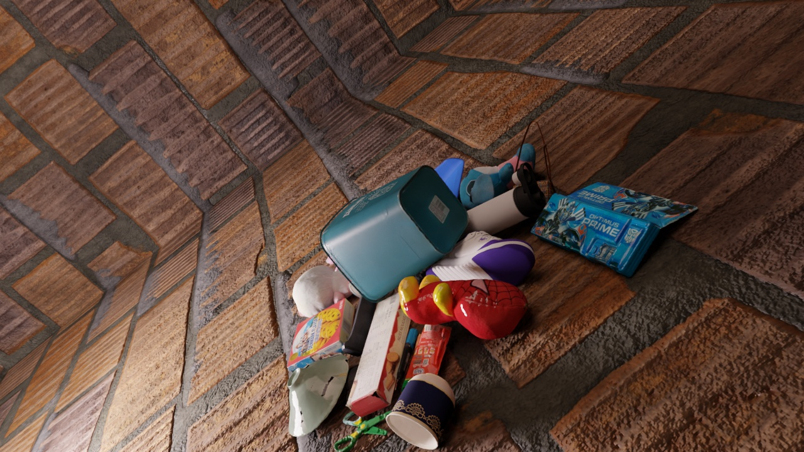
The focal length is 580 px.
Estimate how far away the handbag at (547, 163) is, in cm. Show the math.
Edges: (530, 122), (547, 198)
Actual size across the line of sight ≈ 15.8 cm
Size in pixels = √((547 − 530)² + (198 − 122)²) = 78 px
Depth = focal length × actual size / size in pixels = 580 × 15.8 / 78 = 117.5 cm
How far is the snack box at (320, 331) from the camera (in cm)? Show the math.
Edges: (347, 300), (290, 372)
Actual size across the line of sight ≈ 20.4 cm
Size in pixels = √((347 − 290)² + (372 − 300)²) = 92 px
Depth = focal length × actual size / size in pixels = 580 × 20.4 / 92 = 128.6 cm
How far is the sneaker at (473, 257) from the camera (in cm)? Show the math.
Edges: (428, 268), (528, 274)
Actual size across the line of sight ≈ 18.8 cm
Size in pixels = √((528 − 428)² + (274 − 268)²) = 100 px
Depth = focal length × actual size / size in pixels = 580 × 18.8 / 100 = 109.0 cm
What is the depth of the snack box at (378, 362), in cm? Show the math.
Edges: (397, 293), (359, 416)
Actual size across the line of sight ≈ 24.3 cm
Size in pixels = √((397 − 359)² + (416 − 293)²) = 129 px
Depth = focal length × actual size / size in pixels = 580 × 24.3 / 129 = 109.3 cm
